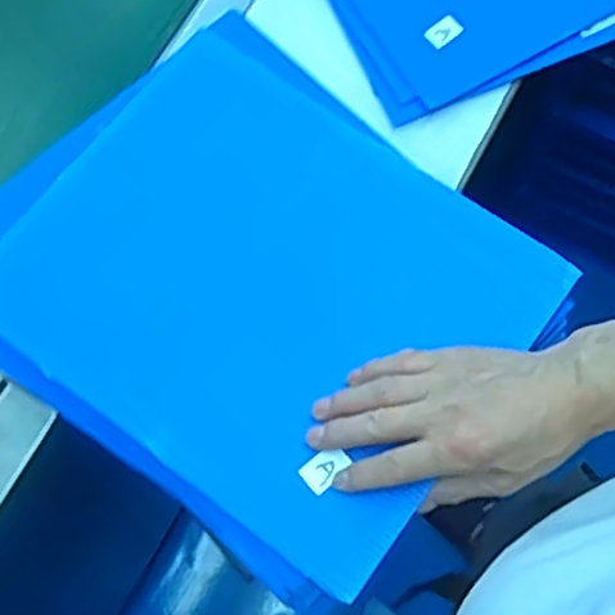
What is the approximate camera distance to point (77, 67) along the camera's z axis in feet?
3.954

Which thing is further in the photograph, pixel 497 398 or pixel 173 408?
pixel 173 408

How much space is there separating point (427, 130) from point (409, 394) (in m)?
0.315

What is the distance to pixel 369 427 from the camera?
1.673 feet

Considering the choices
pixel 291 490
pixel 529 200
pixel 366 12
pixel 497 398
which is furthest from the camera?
pixel 529 200

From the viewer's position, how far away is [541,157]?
1.284 meters

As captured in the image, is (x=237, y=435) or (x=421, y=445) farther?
(x=237, y=435)

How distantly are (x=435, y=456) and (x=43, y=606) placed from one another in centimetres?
108.8

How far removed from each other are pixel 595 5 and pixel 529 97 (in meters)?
0.406

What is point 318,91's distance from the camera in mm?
623

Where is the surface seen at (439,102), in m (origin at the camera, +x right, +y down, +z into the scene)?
(0.116, -0.180, 0.737)

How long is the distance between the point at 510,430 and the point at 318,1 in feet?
1.582

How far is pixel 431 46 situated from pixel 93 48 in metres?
0.627

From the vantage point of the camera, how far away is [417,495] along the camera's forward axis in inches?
20.58

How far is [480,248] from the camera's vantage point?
0.572 m

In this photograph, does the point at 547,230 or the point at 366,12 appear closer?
the point at 366,12

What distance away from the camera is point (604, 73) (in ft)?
3.513

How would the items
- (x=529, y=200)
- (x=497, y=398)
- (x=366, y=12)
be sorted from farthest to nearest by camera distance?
(x=529, y=200), (x=366, y=12), (x=497, y=398)

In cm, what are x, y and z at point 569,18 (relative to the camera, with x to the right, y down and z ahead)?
(23.9, -26.3, 75.9)

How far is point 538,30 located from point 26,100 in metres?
0.740

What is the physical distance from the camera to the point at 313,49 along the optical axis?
0.789m

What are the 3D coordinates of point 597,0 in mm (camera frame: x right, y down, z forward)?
(266, -281, 763)

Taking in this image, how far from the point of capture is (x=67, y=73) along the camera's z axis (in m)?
1.202
